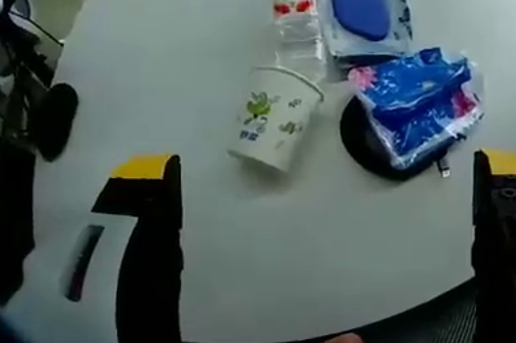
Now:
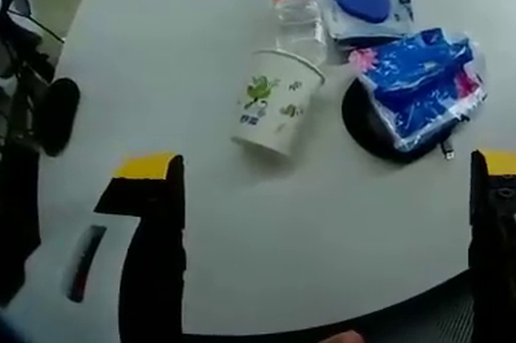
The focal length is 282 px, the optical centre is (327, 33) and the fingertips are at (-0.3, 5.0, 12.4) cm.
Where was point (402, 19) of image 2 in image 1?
[401, 37]
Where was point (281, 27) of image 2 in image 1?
[281, 43]
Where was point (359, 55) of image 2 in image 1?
[358, 73]
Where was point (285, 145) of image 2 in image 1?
[283, 162]
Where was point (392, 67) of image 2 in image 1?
[391, 85]
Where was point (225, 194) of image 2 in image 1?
[223, 206]
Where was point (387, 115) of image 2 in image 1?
[384, 134]
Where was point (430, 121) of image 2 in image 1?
[426, 140]
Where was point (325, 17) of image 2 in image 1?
[325, 34]
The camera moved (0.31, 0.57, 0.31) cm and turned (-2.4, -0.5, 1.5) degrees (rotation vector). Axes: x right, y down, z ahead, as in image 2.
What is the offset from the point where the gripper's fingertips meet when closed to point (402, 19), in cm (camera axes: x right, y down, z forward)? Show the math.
Same point in image 1: (401, 37)
Lens distortion: small
With the camera's turn undone = (401, 37) rotated by (2.4, 0.5, -1.5) degrees = (404, 23)
Shift in y = 23 - 19 = 4 px, too small to triangulate
Depth ≈ 35.4 cm
Right of the camera ≈ 9.6 cm
Down from the camera ≈ -1.8 cm
Offset = (right, down, depth) - fingertips = (9.6, -1.8, 35.4) - (-0.3, 5.0, 12.4) = (9.9, -6.8, 23.0) cm
Between the fingers? no
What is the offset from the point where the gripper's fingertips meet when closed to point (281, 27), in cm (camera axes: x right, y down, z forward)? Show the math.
Same point in image 1: (281, 43)
Lens distortion: small
With the camera's turn undone = (281, 43) rotated by (2.4, 0.5, -1.5) degrees = (284, 32)
Shift in y = 32 - 27 = 5 px, too small to triangulate
Depth ≈ 30.4 cm
Right of the camera = (x - centre x) × depth / focal length = (281 - 327) × 30.4 / 282 = -5.0 cm
Down from the camera = (y - centre y) × depth / focal length = (27 - 33) × 30.4 / 282 = -0.6 cm
Offset = (right, down, depth) - fingertips = (-5.0, -0.6, 30.4) - (-0.3, 5.0, 12.4) = (-4.7, -5.6, 18.0) cm
Between the fingers? no
